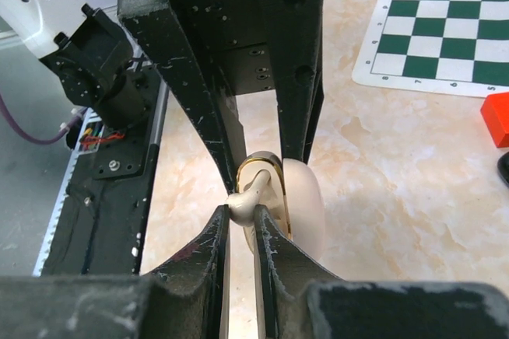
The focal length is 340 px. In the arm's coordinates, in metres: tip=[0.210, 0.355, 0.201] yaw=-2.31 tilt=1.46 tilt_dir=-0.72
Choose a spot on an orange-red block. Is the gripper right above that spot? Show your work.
Orange-red block: pixel (504, 113)
Going straight down, the gripper lands at: (244, 212)
Gap right in the picture ≈ 0.222 m
Gap up in the picture ≈ 0.155 m
Picture right, in the arm's axes = (cos(yaw), sin(yaw)) = (cos(-2.31), sin(-2.31)) = (-0.674, -0.739)
Picture up, in the arm's axes = (-sin(yaw), cos(yaw)) = (0.739, -0.674)
Move = gap right * picture right + gap up * picture up = 0.222 * (-0.674, -0.739) + 0.155 * (0.739, -0.674) = (-0.035, -0.269) m
Target = tip + move = (0.210, 0.355) + (-0.035, -0.269) = (0.175, 0.086) m
Length of the move = sqrt((-0.035)^2 + (-0.269)^2) = 0.271 m
Lined up (within 0.02 m)? 0.271 >= 0.02, so no
